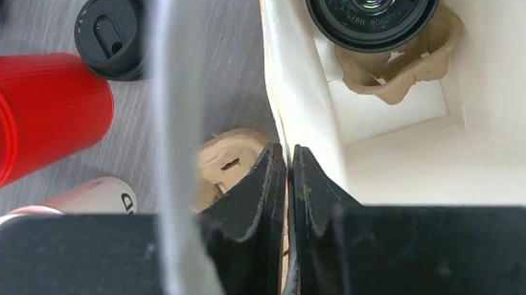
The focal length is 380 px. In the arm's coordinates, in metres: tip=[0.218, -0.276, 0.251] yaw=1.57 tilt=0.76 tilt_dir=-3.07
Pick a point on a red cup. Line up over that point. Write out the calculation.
Red cup: pixel (50, 106)
Going straight down, the gripper lands at: (305, 95)
Error right in the image: about -0.204 m
Error up in the image: about -0.003 m
Image right, in the arm's axes = (cos(yaw), sin(yaw)) = (cos(1.57), sin(1.57)) = (0.001, 1.000)
Image up, in the arm's axes = (-sin(yaw), cos(yaw)) = (-1.000, 0.001)
Move = error right * image right + error up * image up = -0.204 * (0.001, 1.000) + (-0.003) * (-1.000, 0.001) = (0.003, -0.204) m
Target = tip + move = (0.218, -0.276) + (0.003, -0.204) = (0.221, -0.480) m
Length of the move = sqrt(0.003^2 + (-0.204)^2) = 0.204 m
Lined up before moving (within 0.02 m)? 0.204 >= 0.02, so no
